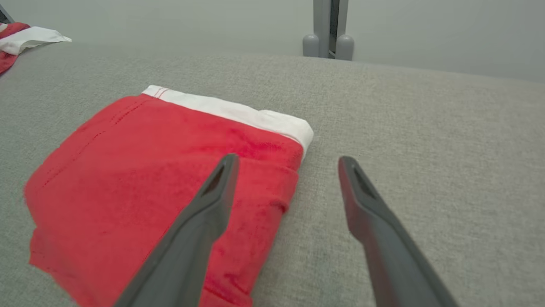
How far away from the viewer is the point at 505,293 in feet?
0.424

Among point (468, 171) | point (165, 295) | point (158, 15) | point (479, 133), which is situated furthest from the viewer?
point (158, 15)

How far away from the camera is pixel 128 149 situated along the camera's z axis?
0.542 feet

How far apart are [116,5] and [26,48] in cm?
29.3

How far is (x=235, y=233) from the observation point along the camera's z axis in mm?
135

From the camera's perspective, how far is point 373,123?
221mm

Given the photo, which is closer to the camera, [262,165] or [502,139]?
[262,165]

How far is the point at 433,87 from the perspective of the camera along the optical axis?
0.251m

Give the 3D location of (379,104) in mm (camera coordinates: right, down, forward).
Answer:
(103, -47, 237)

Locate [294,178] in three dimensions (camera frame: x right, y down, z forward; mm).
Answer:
(14, 16, 160)

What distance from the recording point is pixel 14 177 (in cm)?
23.5

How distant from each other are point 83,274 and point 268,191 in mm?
97

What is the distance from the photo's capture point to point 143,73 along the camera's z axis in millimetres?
323

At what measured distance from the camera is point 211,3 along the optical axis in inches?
22.75

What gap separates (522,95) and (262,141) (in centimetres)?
27.0

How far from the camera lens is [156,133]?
176 mm

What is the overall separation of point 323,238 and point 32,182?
0.179 meters

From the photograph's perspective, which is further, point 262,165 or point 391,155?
point 391,155

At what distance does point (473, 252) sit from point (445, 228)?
0.019 metres

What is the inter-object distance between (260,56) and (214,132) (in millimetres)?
198

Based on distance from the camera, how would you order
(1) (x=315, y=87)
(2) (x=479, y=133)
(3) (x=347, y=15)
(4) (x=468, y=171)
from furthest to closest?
(3) (x=347, y=15) > (1) (x=315, y=87) > (2) (x=479, y=133) > (4) (x=468, y=171)

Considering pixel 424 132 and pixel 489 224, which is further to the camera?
pixel 424 132

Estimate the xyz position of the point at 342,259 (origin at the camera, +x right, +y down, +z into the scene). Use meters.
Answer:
(0.043, 0.065, 0.154)
